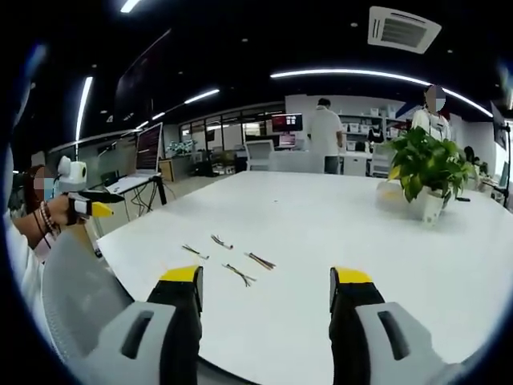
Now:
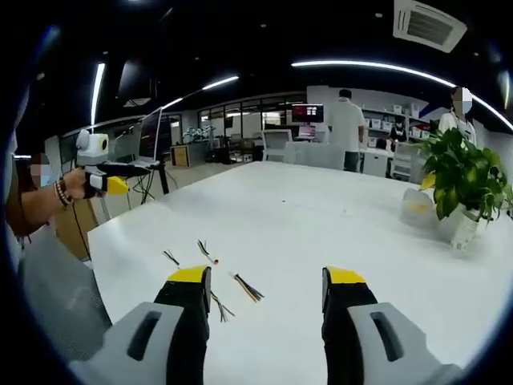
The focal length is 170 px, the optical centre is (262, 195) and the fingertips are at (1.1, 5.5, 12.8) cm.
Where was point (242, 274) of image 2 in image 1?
[254, 253]
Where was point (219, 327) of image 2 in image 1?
[240, 293]
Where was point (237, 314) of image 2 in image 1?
[257, 279]
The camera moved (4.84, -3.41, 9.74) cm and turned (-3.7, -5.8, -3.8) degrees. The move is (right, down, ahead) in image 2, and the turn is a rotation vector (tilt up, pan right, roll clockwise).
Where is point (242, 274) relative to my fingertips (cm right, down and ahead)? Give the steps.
Same point in image 1: (254, 253)
Lens distortion: too large to triangulate
Depth ~ 28.8 cm
Right of the camera ~ -3.7 cm
Down from the camera ~ 14.6 cm
Offset = (right, down, depth) - fingertips = (-3.7, 14.6, 28.8) - (1.1, 5.5, 12.8) = (-4.8, 9.1, 16.0) cm
Would closing now pinch that exact spot? no
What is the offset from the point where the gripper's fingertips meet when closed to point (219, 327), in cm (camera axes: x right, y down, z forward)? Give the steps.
Same point in image 1: (240, 293)
Lens distortion: too large to triangulate
Depth ~ 18.3 cm
Right of the camera ~ -6.2 cm
Down from the camera ~ 19.0 cm
Offset = (right, down, depth) - fingertips = (-6.2, 19.0, 18.3) - (1.1, 5.5, 12.8) = (-7.3, 13.5, 5.5) cm
Would closing now pinch that exact spot? no
